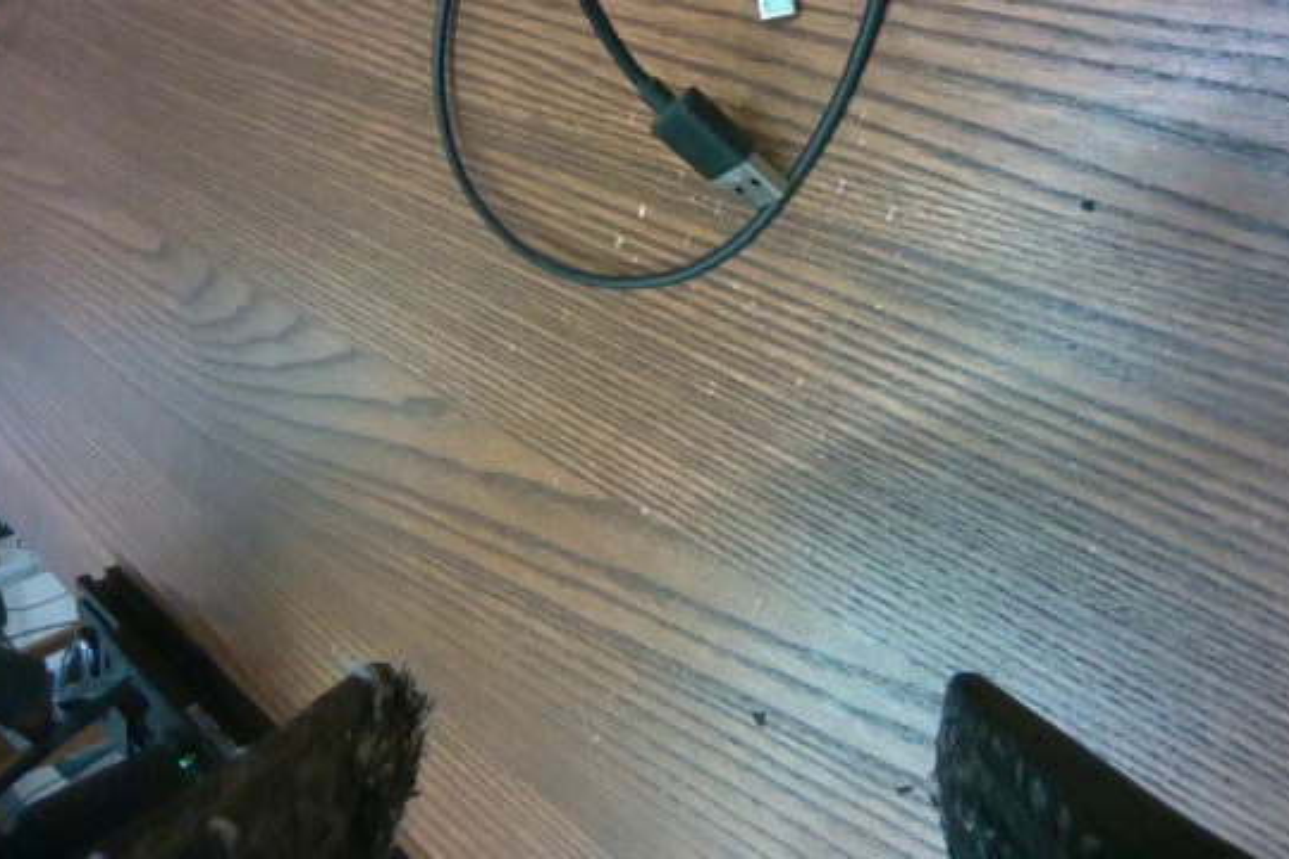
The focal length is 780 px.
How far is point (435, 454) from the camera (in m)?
0.26
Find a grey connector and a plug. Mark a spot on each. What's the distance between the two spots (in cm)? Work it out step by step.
Grey connector: at (750, 180), depth ≈ 17.0 cm
Plug: at (702, 134), depth ≈ 16.2 cm
Gap across the image ≈ 1.3 cm
Depth gap = 17.0 - 16.2 = 0.8 cm
Straight-line distance = √(gap across the image² + depth gap²) = √(1.3² + 0.8²) = 1.5 cm
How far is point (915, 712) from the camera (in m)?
0.18
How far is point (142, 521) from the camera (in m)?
0.40
